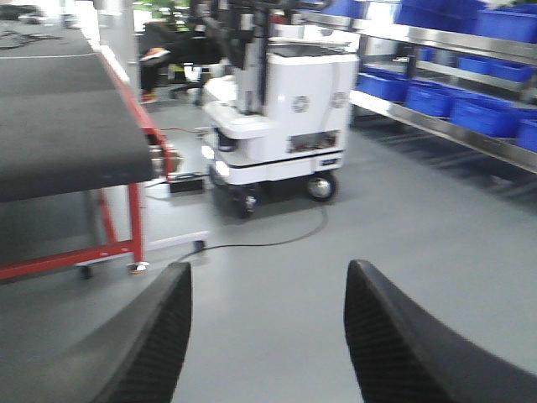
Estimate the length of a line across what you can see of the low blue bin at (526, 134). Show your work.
Real size ≈ 15.3 cm
Edge pixels: (526, 120), (526, 148)
Size in pixels = 148 - 120 = 28 px
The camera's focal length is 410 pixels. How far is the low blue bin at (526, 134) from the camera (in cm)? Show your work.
Depth = focal length × real size / size in pixels = 410 × 15.3 / 28 = 224.0 cm
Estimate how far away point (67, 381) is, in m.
0.06
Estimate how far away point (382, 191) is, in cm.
261.4
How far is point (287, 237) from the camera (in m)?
2.08
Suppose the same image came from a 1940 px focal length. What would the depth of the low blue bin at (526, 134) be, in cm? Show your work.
Depth = focal length × real size / size in pixels = 1940 × 15.3 / 28 = 1060.1 cm
